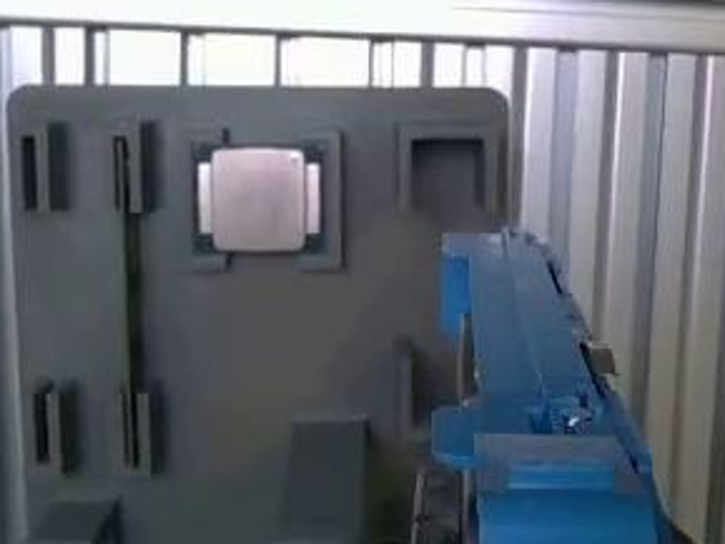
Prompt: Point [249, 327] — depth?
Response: About 42.9 centimeters.

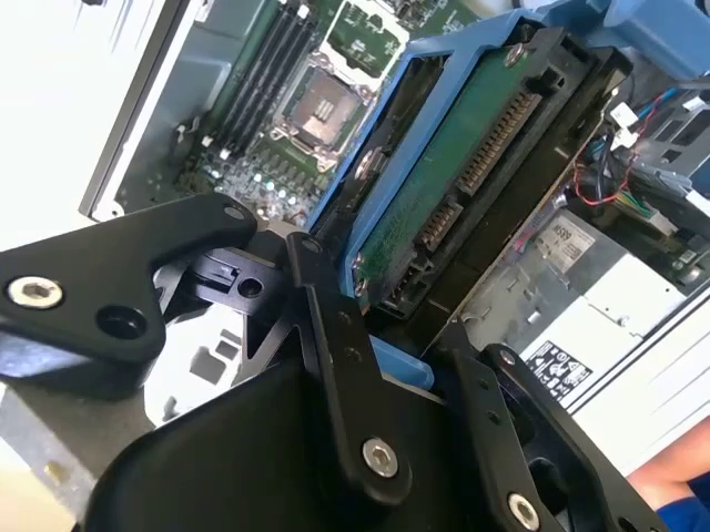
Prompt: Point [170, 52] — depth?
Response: About 27.9 centimeters.

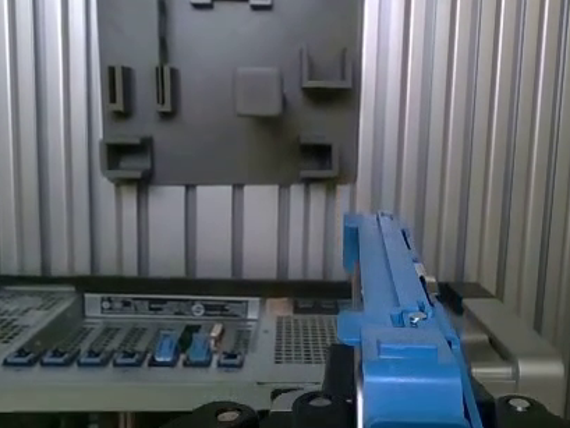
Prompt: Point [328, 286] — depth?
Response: About 47.0 centimeters.

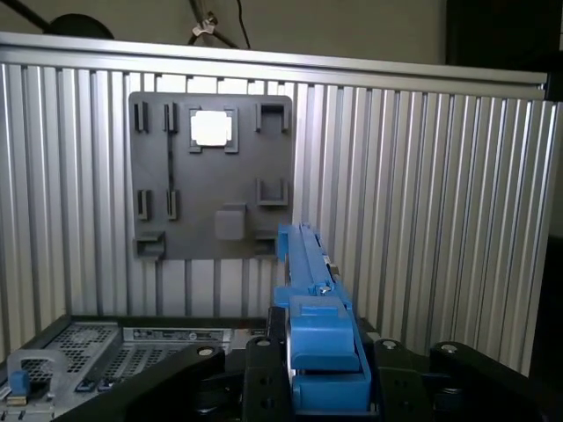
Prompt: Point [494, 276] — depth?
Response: About 53.1 centimeters.

